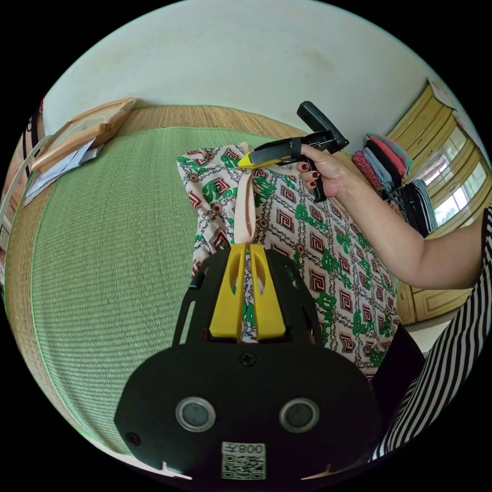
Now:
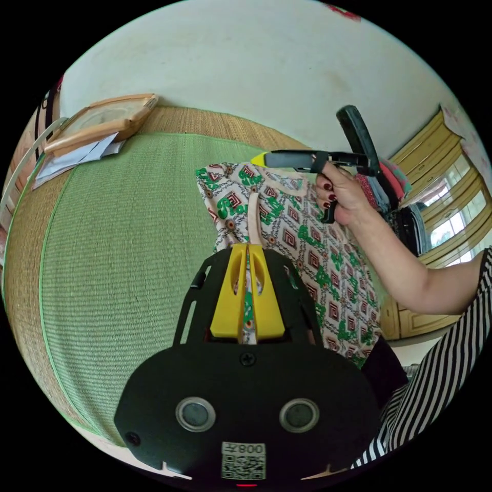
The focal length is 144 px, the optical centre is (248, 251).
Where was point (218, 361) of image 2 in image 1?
on the gripper
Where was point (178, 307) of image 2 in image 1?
[151, 308]
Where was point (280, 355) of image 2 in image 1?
on the gripper
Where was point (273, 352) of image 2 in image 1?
on the gripper
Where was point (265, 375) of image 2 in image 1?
on the gripper
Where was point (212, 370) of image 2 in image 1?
on the gripper
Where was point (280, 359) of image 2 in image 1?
on the gripper
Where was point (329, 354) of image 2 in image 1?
on the gripper
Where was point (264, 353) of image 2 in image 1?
on the gripper
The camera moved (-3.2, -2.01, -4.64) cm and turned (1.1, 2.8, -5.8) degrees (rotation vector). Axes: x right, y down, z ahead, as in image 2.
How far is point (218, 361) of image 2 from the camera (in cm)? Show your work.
Same point in image 1: it moves with the camera, so can't triangulate
Depth ≈ 4.6 cm
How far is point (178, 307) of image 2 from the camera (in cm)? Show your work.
Same point in image 1: (151, 308)
Lens distortion: too large to triangulate
Depth ≈ 18.3 cm
